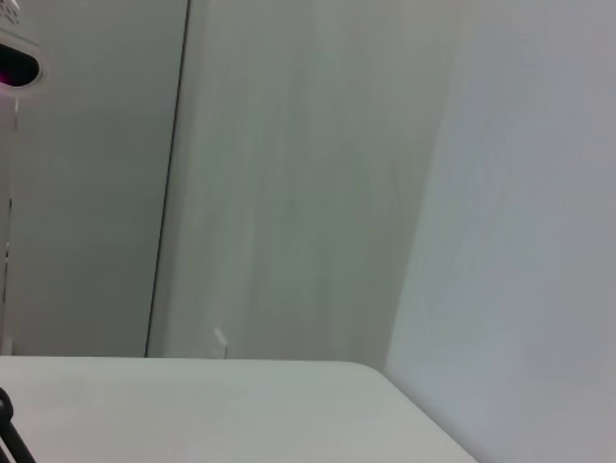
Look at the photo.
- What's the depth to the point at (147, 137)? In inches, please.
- roughly 67.7 in
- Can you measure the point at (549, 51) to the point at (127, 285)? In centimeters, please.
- roughly 139.3 cm
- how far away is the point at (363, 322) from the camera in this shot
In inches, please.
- roughly 42.5 in
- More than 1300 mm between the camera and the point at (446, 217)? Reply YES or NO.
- NO
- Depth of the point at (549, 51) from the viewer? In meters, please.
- roughly 0.578 m
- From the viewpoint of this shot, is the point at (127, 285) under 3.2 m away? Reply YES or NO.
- YES
